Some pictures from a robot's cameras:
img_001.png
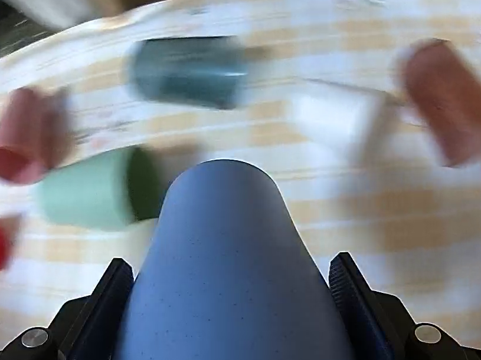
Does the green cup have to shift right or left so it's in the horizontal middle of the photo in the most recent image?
right
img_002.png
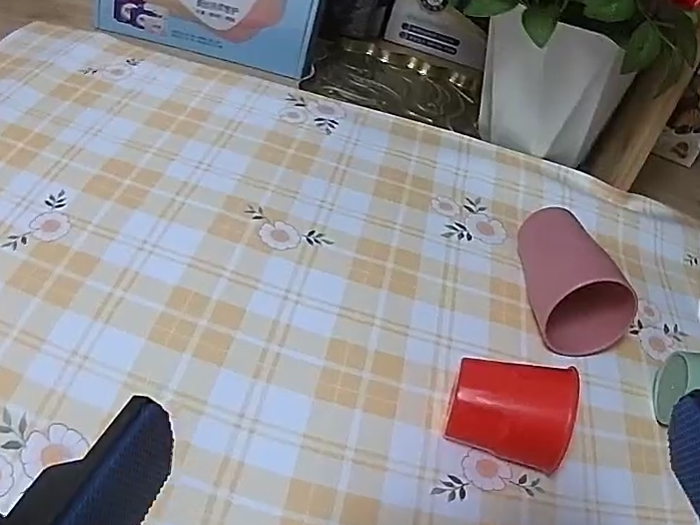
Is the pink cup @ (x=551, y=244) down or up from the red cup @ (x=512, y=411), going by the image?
up
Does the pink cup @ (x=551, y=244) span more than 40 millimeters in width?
yes
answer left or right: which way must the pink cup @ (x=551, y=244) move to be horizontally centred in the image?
left
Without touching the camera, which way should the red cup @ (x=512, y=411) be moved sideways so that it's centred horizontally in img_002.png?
left
